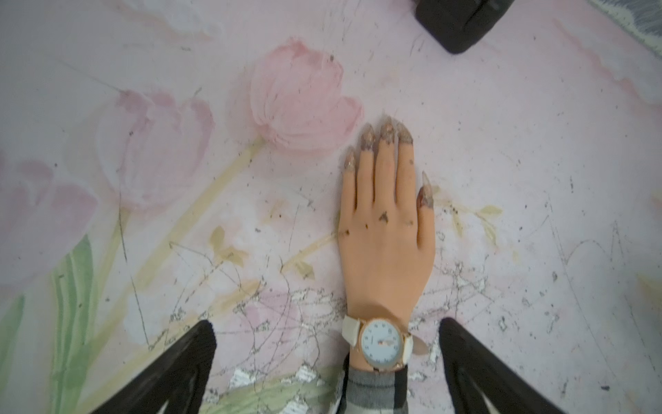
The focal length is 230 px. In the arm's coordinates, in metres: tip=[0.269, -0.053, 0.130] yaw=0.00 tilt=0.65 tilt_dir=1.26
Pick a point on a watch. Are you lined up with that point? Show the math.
Watch: pixel (375, 337)
Where the gripper would land if lowered straight down: (297, 282)
Offset right in the picture ~ 0.054 m
Offset up in the picture ~ -0.033 m
Picture right, in the arm's axes = (cos(yaw), sin(yaw)) = (cos(0.00), sin(0.00)) = (1.000, 0.000)
Picture up, in the arm's axes = (-sin(yaw), cos(yaw)) = (0.000, 1.000)
Move = offset right * picture right + offset up * picture up = 0.054 * (1.000, 0.000) + (-0.033) * (0.000, 1.000) = (0.054, -0.033) m
Goal = tip + move = (0.269, -0.053) + (0.054, -0.033) = (0.323, -0.086) m
Length of the move = sqrt(0.054**2 + (-0.033)**2) = 0.063 m
Lined up (within 0.02 m)? 0.063 >= 0.02, so no
